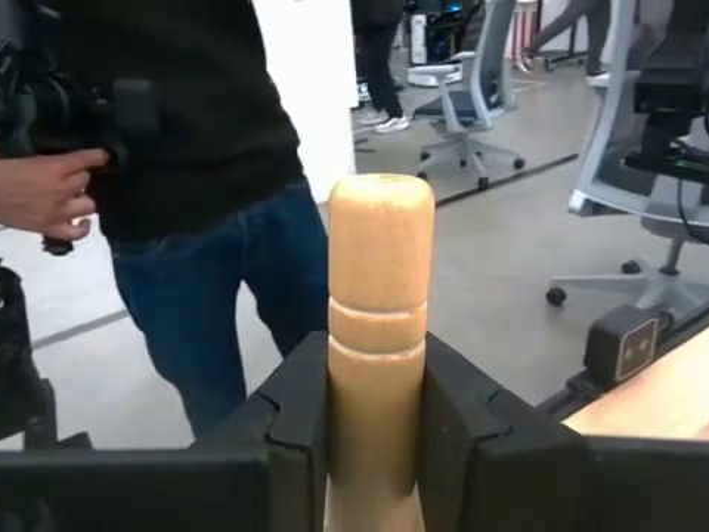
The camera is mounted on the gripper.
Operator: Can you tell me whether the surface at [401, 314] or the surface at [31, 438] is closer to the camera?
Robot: surface at [401, 314]
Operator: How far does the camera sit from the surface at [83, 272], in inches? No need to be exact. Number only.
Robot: 94
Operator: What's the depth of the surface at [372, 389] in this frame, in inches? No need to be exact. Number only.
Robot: 3
